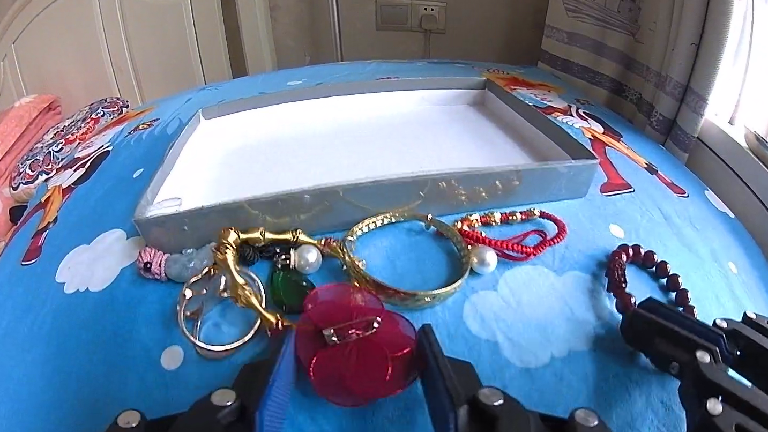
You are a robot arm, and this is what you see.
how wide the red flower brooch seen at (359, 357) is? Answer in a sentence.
I'd put it at 4 centimeters.
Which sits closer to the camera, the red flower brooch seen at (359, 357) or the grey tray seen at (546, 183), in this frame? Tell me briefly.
The red flower brooch, it seems.
